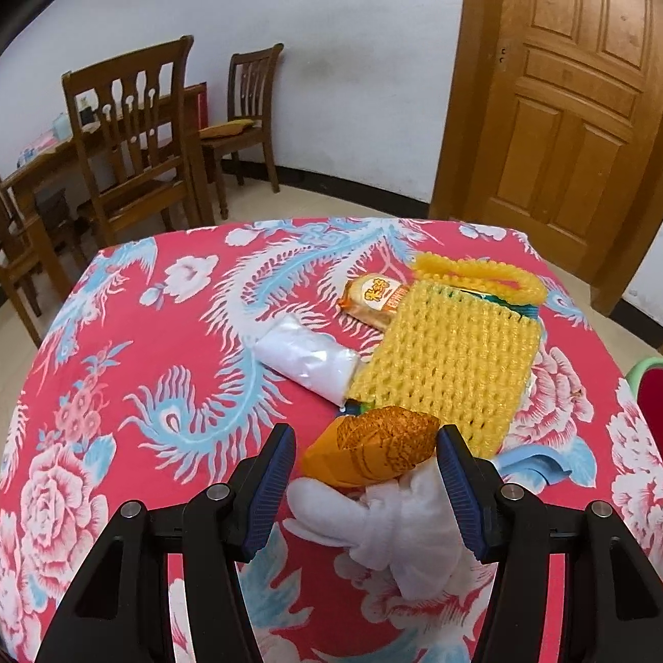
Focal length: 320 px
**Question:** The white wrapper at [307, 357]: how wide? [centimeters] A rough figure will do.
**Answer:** 3 cm

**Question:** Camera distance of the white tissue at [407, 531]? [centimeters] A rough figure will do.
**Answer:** 11 cm

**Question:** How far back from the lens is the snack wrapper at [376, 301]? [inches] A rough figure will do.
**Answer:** 9 in

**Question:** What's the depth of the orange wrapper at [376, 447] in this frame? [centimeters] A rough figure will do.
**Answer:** 12 cm

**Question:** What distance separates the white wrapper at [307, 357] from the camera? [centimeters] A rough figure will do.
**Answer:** 18 cm

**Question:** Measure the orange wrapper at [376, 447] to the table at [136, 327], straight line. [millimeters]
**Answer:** 235 mm

